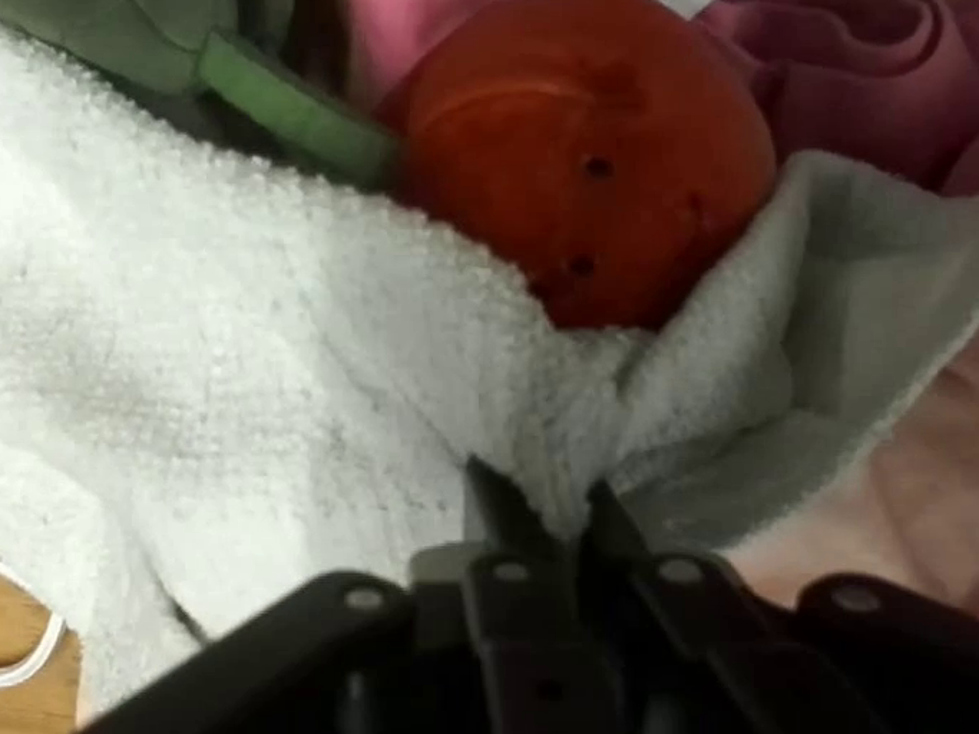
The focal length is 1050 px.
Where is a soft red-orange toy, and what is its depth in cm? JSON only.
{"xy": [574, 111], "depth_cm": 16.2}
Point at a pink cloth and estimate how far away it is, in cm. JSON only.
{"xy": [949, 75], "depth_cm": 18.6}
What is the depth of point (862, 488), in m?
0.17
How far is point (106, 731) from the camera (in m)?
0.10
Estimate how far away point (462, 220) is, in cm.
17.1
